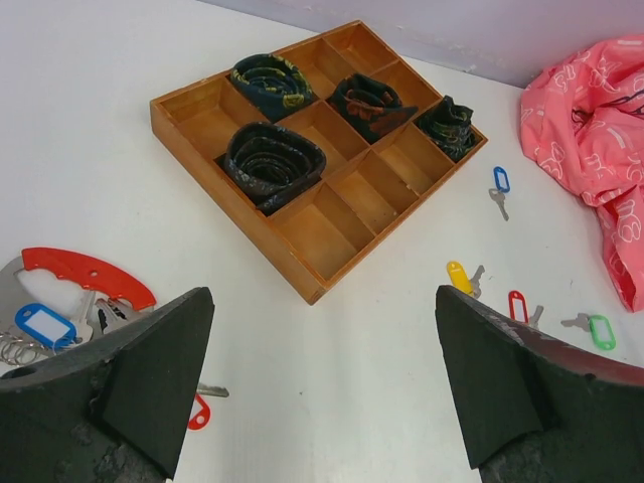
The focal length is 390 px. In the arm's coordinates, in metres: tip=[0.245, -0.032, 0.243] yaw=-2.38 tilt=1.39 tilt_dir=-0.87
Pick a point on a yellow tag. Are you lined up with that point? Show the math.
Yellow tag: at (455, 269)
Spot straight below the gripper: (244, 383)
Gap right in the picture ~ 0.240 m
Gap up in the picture ~ 0.140 m
Picture right, in the arm's axes = (cos(yaw), sin(yaw)) = (cos(-2.38), sin(-2.38)) = (-0.724, -0.690)
Picture up, in the arm's axes = (-sin(yaw), cos(yaw)) = (0.690, -0.724)
Move = gap right * picture right + gap up * picture up = 0.240 * (-0.724, -0.690) + 0.140 * (0.690, -0.724) = (-0.077, -0.267) m
Goal = tip + move = (0.245, -0.032) + (-0.077, -0.267) = (0.168, -0.299) m
Length of the move = sqrt((-0.077)**2 + (-0.267)**2) = 0.278 m
Lined up (within 0.02 m)? 0.278 >= 0.02, so no
